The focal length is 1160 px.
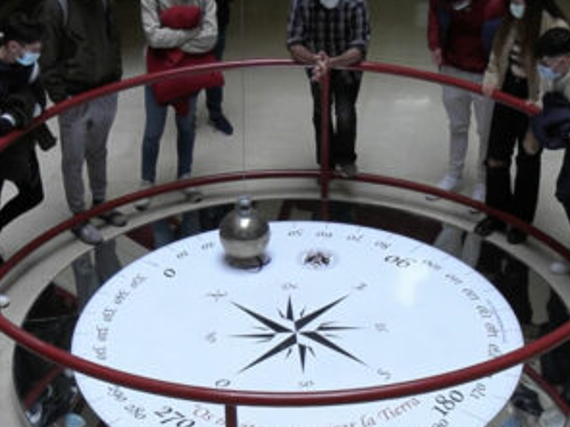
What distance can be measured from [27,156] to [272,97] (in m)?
3.01

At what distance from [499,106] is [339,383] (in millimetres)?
2232

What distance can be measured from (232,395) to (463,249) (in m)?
3.12

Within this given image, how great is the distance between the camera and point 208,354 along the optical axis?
6.06 m

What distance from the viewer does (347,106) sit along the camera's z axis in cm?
776

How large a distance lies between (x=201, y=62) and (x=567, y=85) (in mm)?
2464

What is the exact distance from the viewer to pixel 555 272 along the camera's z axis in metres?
7.02

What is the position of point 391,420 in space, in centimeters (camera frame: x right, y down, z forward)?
(52, 100, 560)

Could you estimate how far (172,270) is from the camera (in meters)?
6.88

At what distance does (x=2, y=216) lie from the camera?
684 cm

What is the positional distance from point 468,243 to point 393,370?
1545 mm

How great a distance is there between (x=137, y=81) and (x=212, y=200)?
1125 millimetres

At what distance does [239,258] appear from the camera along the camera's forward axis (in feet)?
22.7

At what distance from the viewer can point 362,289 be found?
665 cm

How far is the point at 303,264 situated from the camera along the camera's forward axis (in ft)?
22.7

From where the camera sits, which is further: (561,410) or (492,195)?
(492,195)

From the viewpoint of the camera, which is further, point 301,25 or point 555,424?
point 301,25

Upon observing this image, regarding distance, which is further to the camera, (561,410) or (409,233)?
(409,233)

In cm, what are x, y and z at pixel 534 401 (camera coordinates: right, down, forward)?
(124, 93, 578)

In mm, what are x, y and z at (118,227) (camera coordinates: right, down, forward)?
(-1085, 95, 7532)

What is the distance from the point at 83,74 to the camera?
7.11 meters
